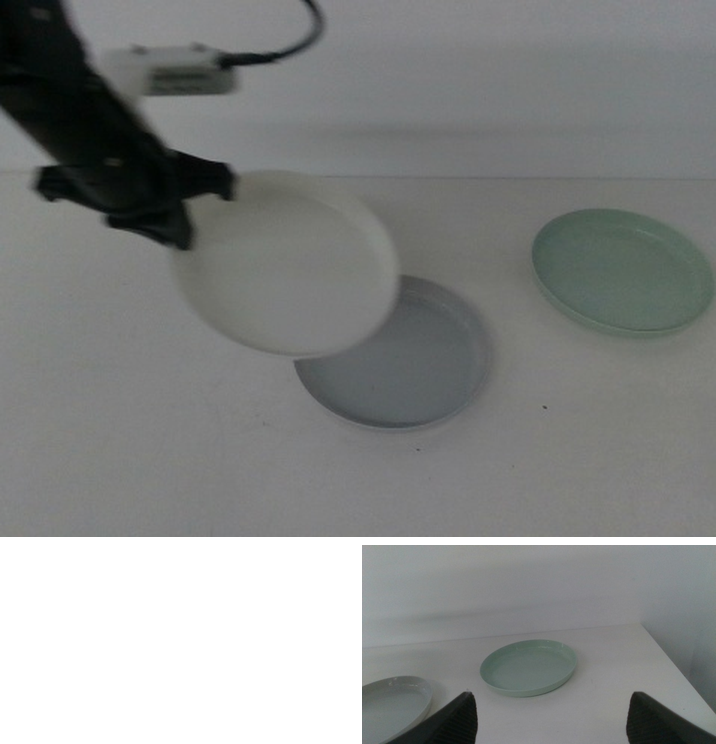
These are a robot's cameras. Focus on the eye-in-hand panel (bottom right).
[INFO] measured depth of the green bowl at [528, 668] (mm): 484
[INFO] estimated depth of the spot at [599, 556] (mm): 553
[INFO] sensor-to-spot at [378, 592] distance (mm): 606
